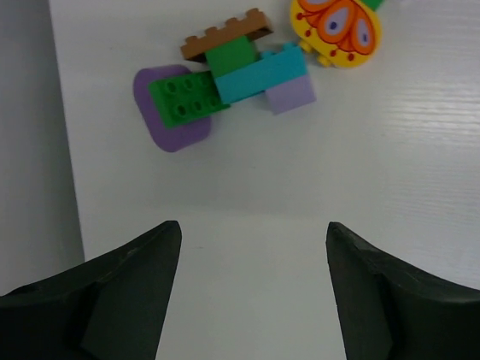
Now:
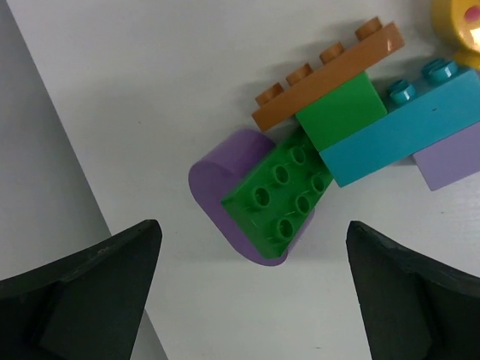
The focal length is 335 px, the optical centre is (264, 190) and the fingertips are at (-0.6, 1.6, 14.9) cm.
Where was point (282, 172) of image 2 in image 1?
[189, 83]
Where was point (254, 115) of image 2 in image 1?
[181, 48]
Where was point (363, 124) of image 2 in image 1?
[241, 65]
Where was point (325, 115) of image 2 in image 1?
[221, 56]
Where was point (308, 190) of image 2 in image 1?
[204, 101]
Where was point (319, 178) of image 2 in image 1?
[213, 99]
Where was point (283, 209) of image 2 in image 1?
[184, 102]
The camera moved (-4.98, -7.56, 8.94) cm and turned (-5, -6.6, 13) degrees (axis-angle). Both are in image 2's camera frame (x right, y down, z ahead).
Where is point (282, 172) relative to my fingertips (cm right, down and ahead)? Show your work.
Match in image 1: (189, 83)
Lens distortion: small
Corrected for the turn = (189, 83) rotated by (5, 6.6, -13) degrees = (201, 69)
Disparity in y = 69 − 172 = -103 px
Pixels from centre = 69 − 190 = -121 px
Depth = (focal length × move down − pixels from centre × move ahead) / disparity = (335 × (-7.56) − (-121) × 8.94) / (-103) = (-2532.6 − (-1081.74)) / (-103) = -1450.86 / (-103) = 14.1 cm
Right of the camera = (x − centre x) × depth / focal length = (282 − 264) × 14.1 / 335 = 0.8 cm
Down from the camera = (y − centre y) × depth / focal length = (172 − 190) × 14.1 / 335 = -0.8 cm
From the fingertips = (right, down, depth) − fingertips = (0.8, -0.8, 14.1) − (-0.6, 1.6, 14.9) = (1.4, -2.4, -0.8) cm
Between the fingers? no
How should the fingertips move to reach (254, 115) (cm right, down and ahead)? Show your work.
Match in image 1: (181, 48)
Lens distortion: small
Corrected for the turn = (181, 48) rotated by (5, 6.6, -13) degrees = (185, 35)
Disparity in y = 35 − 115 = -80 px
Pixels from centre = 35 − 190 = -155 px
Depth = (focal length × move down − pixels from centre × move ahead) / disparity = (335 × (-7.56) − (-155) × 8.94) / (-80) = (-2532.6 − (-1385.7)) / (-80) = -1146.9 / (-80) = 14.3 cm
Right of the camera = (x − centre x) × depth / focal length = (254 − 264) × 14.3 / 335 = -0.4 cm
Down from the camera = (y − centre y) × depth / focal length = (115 − 190) × 14.3 / 335 = -3.2 cm
From the fingertips = (right, down, depth) − fingertips = (-0.4, -3.2, 14.3) − (-0.6, 1.6, 14.9) = (0.2, -4.8, -0.6) cm
Between the fingers? no
